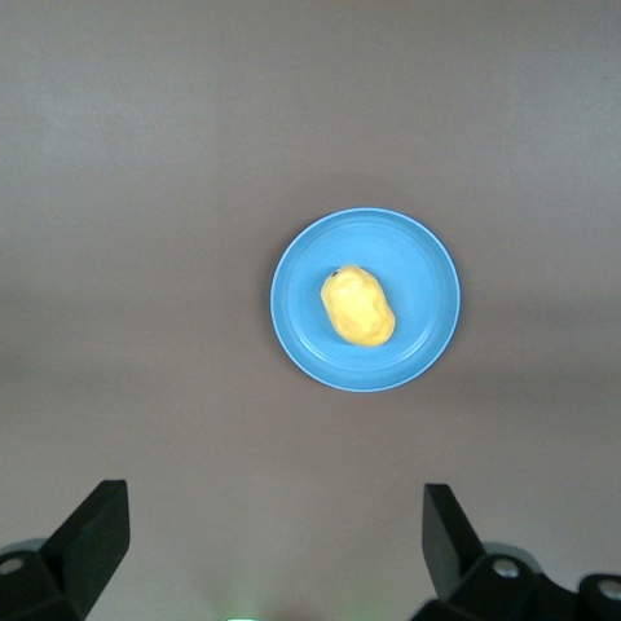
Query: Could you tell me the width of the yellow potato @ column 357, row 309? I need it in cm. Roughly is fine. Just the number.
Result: 6
